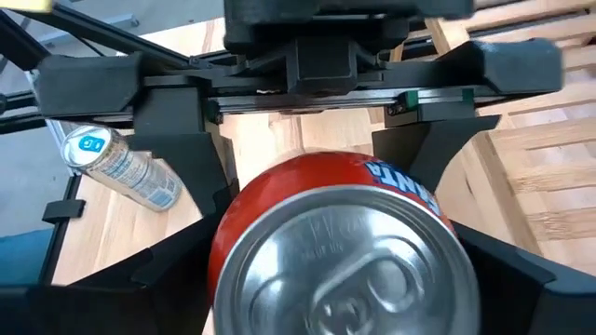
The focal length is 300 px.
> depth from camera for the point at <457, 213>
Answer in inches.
about 12.5 in
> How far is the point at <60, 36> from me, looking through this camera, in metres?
about 2.023 m
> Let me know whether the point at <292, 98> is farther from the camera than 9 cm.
yes
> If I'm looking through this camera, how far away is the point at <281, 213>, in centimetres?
about 6.4 cm
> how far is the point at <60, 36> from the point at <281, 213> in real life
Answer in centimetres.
about 267.4 cm
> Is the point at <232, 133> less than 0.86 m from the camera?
yes
